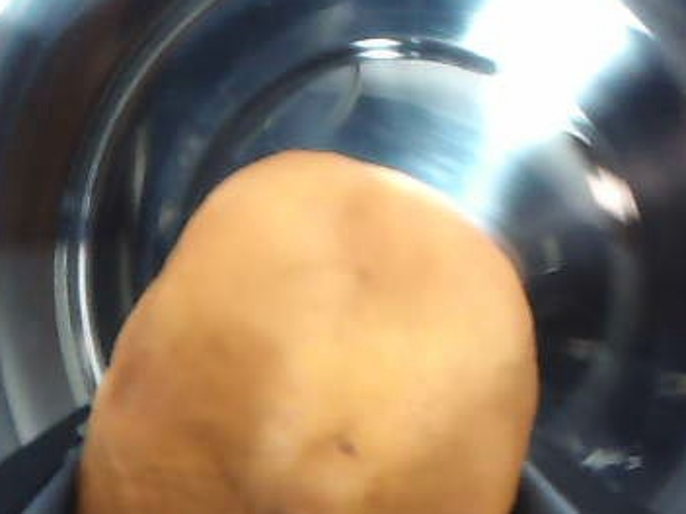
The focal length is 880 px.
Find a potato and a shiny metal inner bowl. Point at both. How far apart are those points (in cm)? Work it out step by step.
Potato: at (314, 405), depth ≈ 9.0 cm
Shiny metal inner bowl: at (579, 14), depth ≈ 22.2 cm
Difference across the image ≈ 10.3 cm
Depth difference = 22.2 - 9.0 = 13.2 cm
Total distance = √(difference across the image² + depth difference²) = √(10.3² + 13.2²) = 16.7 cm
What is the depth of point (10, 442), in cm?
21.0
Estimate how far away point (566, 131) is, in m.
0.245
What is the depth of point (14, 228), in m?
0.222
